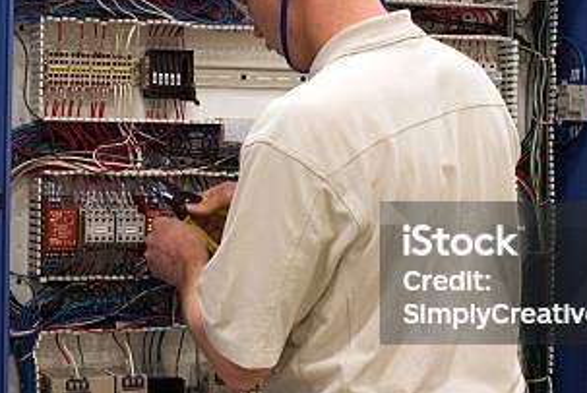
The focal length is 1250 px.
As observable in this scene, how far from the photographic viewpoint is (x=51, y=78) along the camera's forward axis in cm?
275

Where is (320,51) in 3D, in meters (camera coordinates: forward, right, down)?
(1.79, 0.04, -0.21)

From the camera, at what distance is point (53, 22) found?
9.05ft

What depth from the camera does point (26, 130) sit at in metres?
2.77

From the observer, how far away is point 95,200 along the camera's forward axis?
9.04 ft

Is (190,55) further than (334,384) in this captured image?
Yes

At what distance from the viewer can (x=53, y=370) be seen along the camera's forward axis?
9.25ft

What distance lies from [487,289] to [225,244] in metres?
0.42

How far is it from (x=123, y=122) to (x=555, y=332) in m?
1.22

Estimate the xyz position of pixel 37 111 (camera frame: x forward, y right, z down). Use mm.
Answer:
(2753, -566, -189)

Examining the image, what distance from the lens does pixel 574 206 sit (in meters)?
3.09

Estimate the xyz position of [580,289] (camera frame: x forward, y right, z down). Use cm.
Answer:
(303, 69, 22)

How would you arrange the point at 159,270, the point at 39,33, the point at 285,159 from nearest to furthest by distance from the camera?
the point at 285,159 < the point at 159,270 < the point at 39,33

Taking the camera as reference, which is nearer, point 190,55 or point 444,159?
point 444,159

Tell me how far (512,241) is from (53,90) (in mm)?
1260

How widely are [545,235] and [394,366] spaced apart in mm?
1534

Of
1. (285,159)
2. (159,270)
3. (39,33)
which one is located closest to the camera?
(285,159)

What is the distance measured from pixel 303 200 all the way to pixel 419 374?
0.29 metres

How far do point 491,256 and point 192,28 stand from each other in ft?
4.10

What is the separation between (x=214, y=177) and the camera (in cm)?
286

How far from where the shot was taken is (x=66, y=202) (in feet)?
8.97

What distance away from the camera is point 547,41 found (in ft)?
10.3

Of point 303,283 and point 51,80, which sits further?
point 51,80
